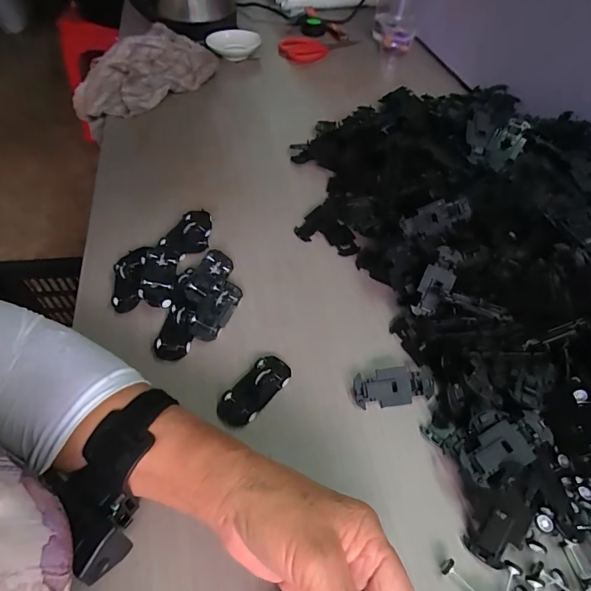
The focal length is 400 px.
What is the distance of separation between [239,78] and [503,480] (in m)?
0.651

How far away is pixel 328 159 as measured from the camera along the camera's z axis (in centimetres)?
51.1

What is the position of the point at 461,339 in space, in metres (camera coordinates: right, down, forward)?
(0.132, 0.035, 0.321)

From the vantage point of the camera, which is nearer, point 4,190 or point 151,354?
point 151,354

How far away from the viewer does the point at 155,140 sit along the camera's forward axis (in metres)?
0.609

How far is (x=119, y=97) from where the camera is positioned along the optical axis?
0.596m

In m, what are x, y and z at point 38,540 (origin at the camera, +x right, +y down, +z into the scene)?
(-0.118, 0.112, 0.185)

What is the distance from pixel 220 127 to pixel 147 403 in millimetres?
502

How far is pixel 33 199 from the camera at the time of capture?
1559 millimetres

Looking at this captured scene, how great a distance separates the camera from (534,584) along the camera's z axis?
24.5cm

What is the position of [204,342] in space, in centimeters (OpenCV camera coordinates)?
(-8.0, 4.1, 35.4)

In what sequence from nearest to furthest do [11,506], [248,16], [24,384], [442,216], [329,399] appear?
[11,506]
[24,384]
[329,399]
[442,216]
[248,16]

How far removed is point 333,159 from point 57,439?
0.413 m

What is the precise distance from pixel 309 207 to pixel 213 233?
11.5 cm

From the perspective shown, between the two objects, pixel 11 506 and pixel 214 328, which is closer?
pixel 11 506

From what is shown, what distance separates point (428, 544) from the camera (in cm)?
26.8

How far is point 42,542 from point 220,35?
75.7 centimetres

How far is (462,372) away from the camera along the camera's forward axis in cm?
30.7

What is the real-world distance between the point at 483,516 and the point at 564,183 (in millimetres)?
297

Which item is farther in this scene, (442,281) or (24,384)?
(442,281)

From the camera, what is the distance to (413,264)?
0.368 metres

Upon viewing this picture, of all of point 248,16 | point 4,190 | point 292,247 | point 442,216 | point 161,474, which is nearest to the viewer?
point 161,474

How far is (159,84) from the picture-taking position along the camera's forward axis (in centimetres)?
61.0
